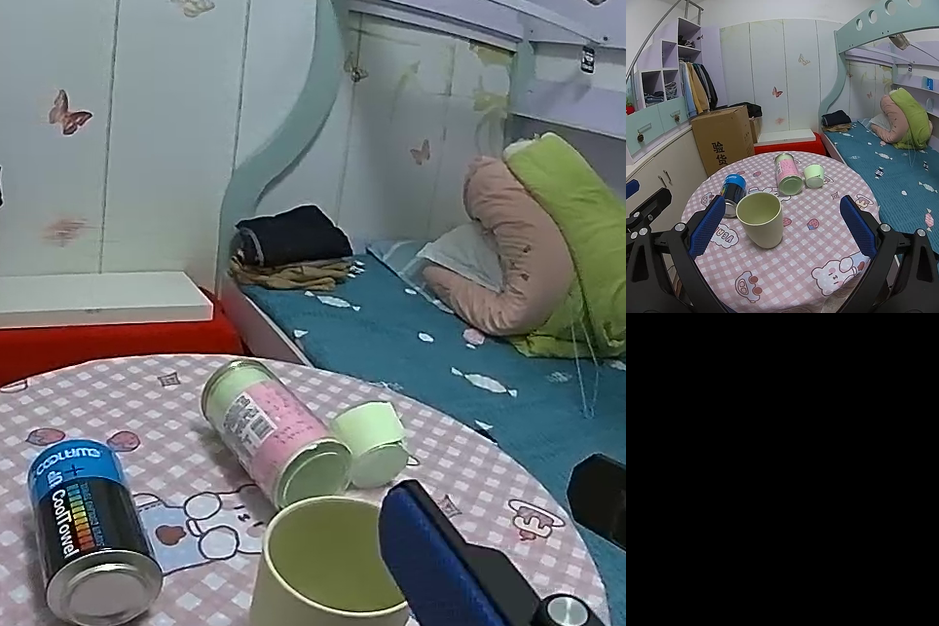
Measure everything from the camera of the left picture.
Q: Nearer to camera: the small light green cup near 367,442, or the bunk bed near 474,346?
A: The small light green cup
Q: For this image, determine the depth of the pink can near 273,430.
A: About 42.7 centimetres
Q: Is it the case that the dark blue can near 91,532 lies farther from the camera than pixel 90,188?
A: No
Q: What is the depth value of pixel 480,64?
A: About 212.5 centimetres
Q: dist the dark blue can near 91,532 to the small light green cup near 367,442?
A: About 23.4 centimetres
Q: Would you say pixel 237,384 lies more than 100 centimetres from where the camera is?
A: No
